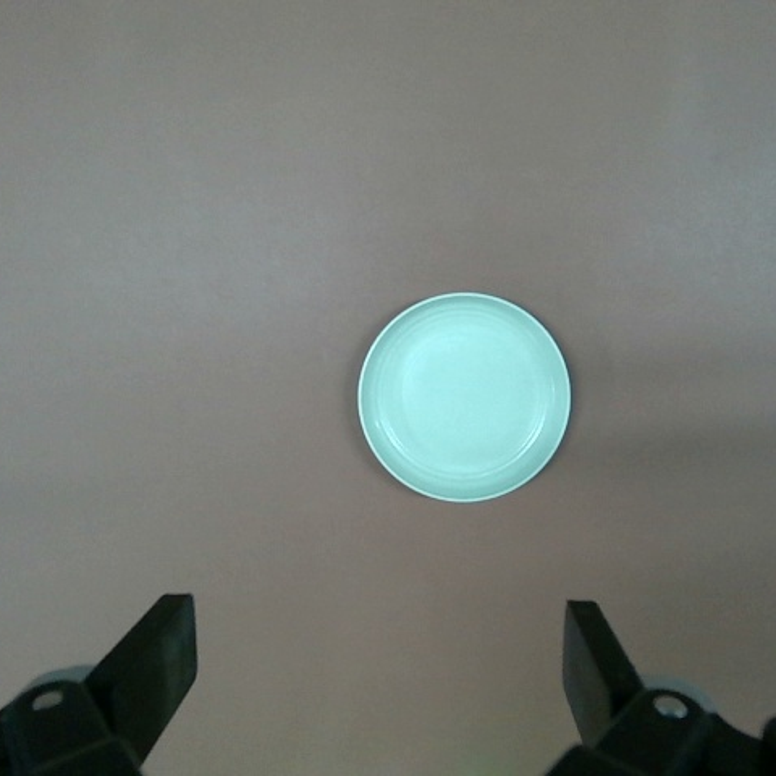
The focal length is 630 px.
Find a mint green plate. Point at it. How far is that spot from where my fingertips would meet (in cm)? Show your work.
Where the fingertips would meet: at (381, 631), depth: about 16.4 cm
Mint green plate: at (463, 400), depth: about 61.2 cm
Ahead = object depth - fingertip depth = 61.2 - 16.4 = 44.8 cm
Right of the fingertips: about 5.2 cm
Down from the fingertips: about -5.7 cm
Total distance = sqrt(ahead^2 + right^2 + down^2) = sqrt(44.8^2 + 5.2^2 + (-5.7)^2) = 45.5 cm
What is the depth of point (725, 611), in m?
0.646
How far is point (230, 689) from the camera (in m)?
0.665
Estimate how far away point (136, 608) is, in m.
0.653
